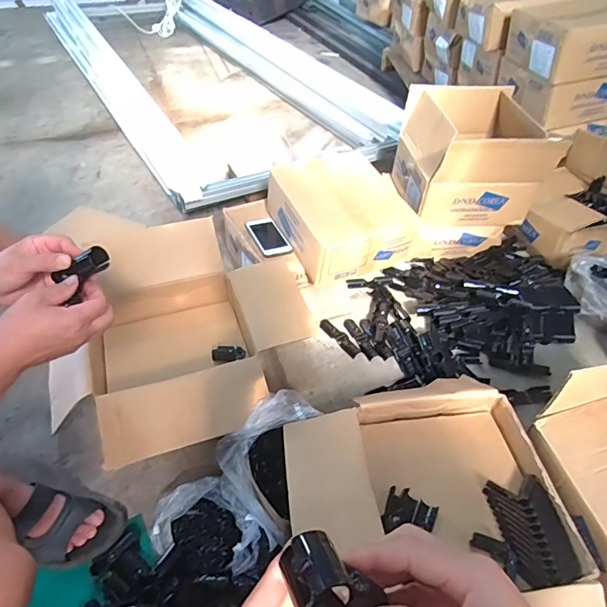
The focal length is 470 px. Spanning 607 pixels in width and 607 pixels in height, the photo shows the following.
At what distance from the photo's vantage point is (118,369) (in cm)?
101.4

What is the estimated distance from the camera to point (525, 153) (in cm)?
112.1

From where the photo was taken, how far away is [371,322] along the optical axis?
1164 millimetres

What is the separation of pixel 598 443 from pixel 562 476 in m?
0.082

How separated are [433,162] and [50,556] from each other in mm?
1133

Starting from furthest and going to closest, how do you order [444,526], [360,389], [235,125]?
1. [235,125]
2. [360,389]
3. [444,526]

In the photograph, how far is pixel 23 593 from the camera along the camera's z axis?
46.8 cm

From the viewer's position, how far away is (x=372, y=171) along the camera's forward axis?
4.126ft

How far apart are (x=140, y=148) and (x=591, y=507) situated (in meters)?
1.658

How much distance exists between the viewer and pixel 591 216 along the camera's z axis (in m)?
1.286

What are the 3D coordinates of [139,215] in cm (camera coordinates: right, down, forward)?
(-52.1, -27.8, 150.4)

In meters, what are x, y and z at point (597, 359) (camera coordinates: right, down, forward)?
(0.686, 0.131, 1.107)

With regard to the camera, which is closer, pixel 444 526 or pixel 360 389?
pixel 444 526

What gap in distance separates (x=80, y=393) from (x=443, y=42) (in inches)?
67.17

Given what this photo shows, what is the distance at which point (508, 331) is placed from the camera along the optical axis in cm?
109.9

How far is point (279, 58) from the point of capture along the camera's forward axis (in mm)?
2307

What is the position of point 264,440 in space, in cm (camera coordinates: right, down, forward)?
(-7.1, 25.0, 86.7)

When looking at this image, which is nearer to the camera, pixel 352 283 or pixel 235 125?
pixel 352 283

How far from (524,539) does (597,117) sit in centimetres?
124.8

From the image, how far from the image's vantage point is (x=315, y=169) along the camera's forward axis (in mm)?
1229

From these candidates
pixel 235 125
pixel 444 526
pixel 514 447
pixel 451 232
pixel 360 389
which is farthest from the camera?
pixel 235 125

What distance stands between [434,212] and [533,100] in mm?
503

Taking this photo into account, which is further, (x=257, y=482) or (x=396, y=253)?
(x=396, y=253)
